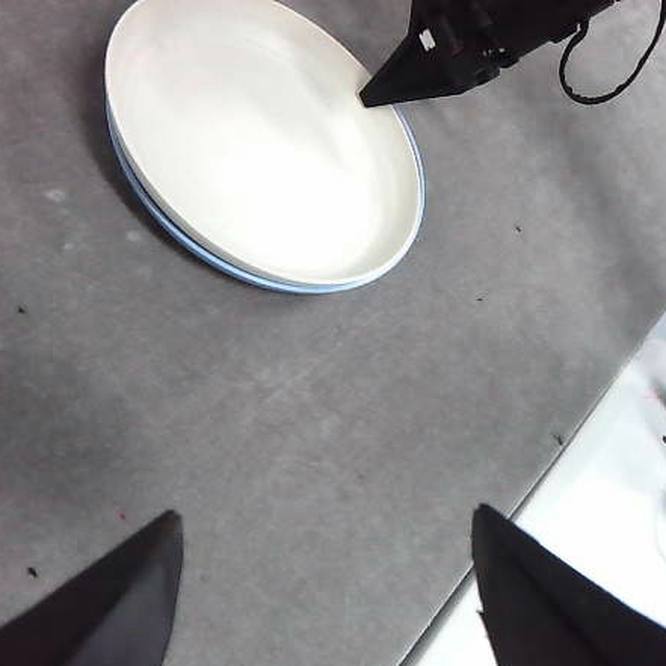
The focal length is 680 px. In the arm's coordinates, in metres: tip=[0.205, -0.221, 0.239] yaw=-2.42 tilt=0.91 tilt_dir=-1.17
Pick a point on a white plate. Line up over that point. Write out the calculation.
White plate: at (266, 136)
Where the gripper would land: (144, 649)
Gap right in the picture ≈ 0.035 m
Gap up in the picture ≈ 0.301 m
Picture right, in the arm's axes = (cos(yaw), sin(yaw)) = (cos(-2.42), sin(-2.42)) = (-0.751, -0.661)
Picture up, in the arm's axes = (-sin(yaw), cos(yaw)) = (0.661, -0.751)
Move = gap right · picture right + gap up · picture up = 0.035 · (-0.751, -0.661) + 0.301 · (0.661, -0.751) = (0.173, -0.249) m
Target = tip + move = (0.205, -0.221) + (0.173, -0.249) = (0.378, -0.470) m
Length of the move = √(0.173² + (-0.249)²) = 0.303 m
Lined up before moving (within 0.02 m)? 0.303 ≥ 0.02, so no
